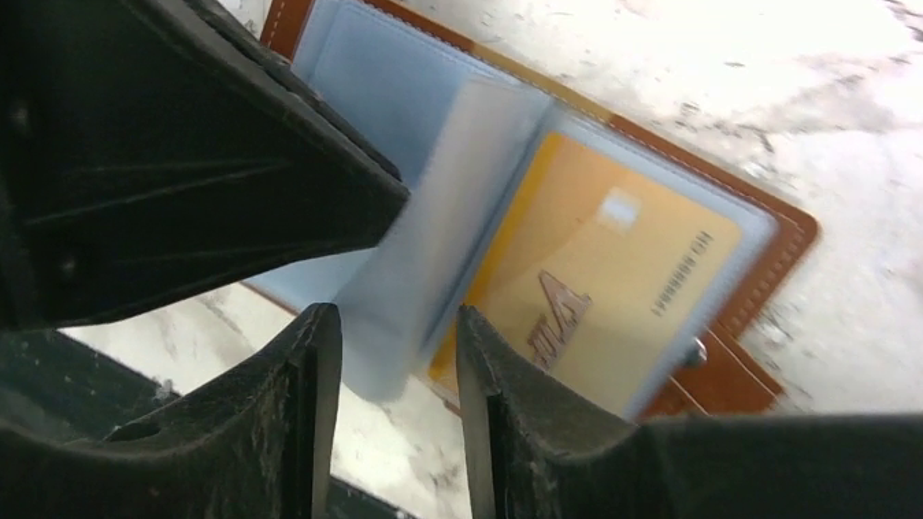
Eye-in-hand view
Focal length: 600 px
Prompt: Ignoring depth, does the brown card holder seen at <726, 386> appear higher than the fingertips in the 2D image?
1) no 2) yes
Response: 1

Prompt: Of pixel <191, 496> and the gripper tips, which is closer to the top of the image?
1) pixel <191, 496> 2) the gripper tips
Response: 2

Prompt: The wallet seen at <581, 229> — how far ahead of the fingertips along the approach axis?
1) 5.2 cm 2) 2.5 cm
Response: 2

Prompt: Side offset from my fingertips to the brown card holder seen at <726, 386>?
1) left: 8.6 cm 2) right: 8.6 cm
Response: 2

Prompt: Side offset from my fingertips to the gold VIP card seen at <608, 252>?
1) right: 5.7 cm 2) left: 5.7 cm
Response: 1

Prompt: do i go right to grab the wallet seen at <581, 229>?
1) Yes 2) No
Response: 1

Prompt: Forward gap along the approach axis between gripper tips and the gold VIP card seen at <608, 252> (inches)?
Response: 0.7 in

